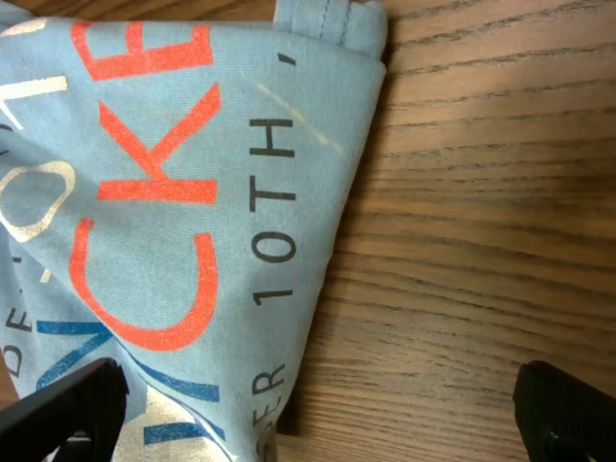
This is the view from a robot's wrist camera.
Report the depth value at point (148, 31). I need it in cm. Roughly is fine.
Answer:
16 cm
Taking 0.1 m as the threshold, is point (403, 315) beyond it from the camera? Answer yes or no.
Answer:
yes
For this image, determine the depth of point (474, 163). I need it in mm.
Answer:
143 mm
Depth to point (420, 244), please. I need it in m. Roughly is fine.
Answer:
0.16 m
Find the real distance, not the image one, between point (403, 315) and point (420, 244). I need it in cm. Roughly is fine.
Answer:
3 cm
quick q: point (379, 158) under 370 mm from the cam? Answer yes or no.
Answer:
yes
